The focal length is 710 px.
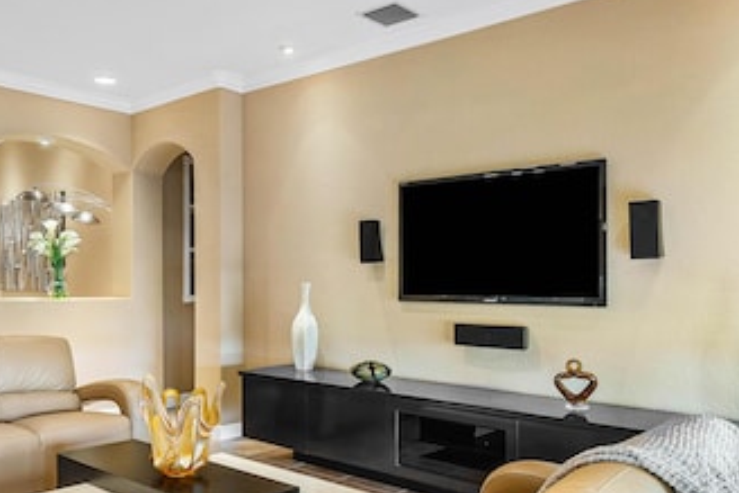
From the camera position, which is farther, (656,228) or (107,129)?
(107,129)

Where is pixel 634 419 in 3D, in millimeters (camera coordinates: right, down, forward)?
(1195, 797, 3311)

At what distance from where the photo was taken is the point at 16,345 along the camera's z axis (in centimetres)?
403

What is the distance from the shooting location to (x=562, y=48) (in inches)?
155

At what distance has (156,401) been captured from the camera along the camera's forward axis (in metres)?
2.71

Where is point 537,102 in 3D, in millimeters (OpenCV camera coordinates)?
(897, -774, 4015)

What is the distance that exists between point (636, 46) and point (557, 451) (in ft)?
6.61

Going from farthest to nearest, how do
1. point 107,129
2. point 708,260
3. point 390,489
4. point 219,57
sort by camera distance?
point 107,129
point 219,57
point 390,489
point 708,260

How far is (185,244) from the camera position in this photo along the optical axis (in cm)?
670

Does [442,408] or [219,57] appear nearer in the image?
[442,408]

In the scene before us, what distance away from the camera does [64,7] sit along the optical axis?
3997 mm

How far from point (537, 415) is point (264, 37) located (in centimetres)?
284

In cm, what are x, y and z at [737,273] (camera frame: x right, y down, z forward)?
(164, 13, 334)

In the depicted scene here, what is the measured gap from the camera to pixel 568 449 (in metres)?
3.27

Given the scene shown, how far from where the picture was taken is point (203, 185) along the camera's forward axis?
17.9 feet

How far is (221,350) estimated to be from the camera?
530 centimetres

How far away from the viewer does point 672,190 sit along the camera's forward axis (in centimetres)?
355

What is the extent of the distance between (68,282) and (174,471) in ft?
17.3

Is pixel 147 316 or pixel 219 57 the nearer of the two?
pixel 219 57

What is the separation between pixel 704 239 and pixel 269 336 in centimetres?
302

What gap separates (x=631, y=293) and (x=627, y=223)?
348 mm

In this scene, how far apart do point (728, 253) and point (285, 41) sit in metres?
2.87

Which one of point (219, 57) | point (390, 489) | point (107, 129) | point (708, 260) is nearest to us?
point (708, 260)
